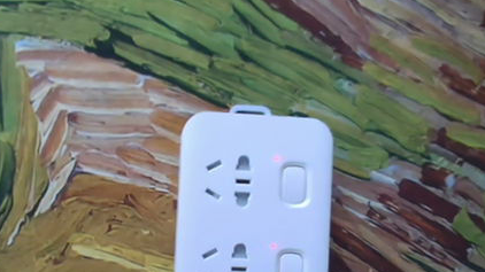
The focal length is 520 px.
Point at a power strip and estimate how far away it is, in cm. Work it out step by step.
Pixel: (252, 253)
Edges: (178, 230), (329, 236)
Size in the image = sqrt((329 - 178)^2 + (236 - 230)^2) = 151 px
Physical size ≈ 7.2 cm
Depth = focal length * physical size / size in the image = 520 * 7.2 / 151 = 24.8 cm
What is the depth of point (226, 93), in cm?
27.4
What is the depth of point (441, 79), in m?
0.284
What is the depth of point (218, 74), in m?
0.273
